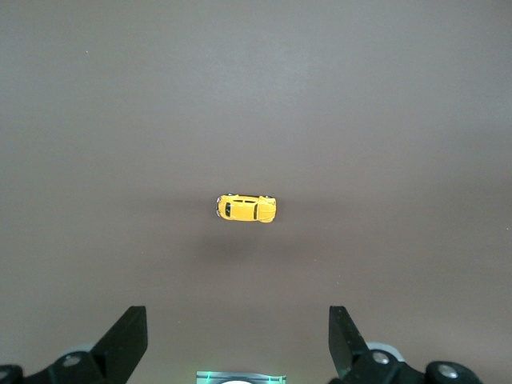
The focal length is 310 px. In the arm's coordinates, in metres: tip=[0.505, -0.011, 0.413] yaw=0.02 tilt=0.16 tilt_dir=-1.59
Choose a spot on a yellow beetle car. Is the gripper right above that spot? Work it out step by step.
Yellow beetle car: at (234, 207)
Spot straight below the gripper: (254, 172)
Gap right in the image: about -0.036 m
Gap up in the image: about -0.055 m
Image right, in the arm's axes = (cos(yaw), sin(yaw)) = (cos(0.02), sin(0.02)) = (1.000, 0.020)
Image up, in the arm's axes = (-sin(yaw), cos(yaw)) = (-0.020, 1.000)
Move = gap right * image right + gap up * image up = -0.036 * (1.000, 0.020) + (-0.055) * (-0.020, 1.000) = (-0.035, -0.056) m
Target = tip + move = (0.505, -0.011) + (-0.035, -0.056) = (0.470, -0.067) m
Length of the move = sqrt((-0.035)^2 + (-0.056)^2) = 0.066 m
Lined up (within 0.02 m)? 0.066 >= 0.02, so no
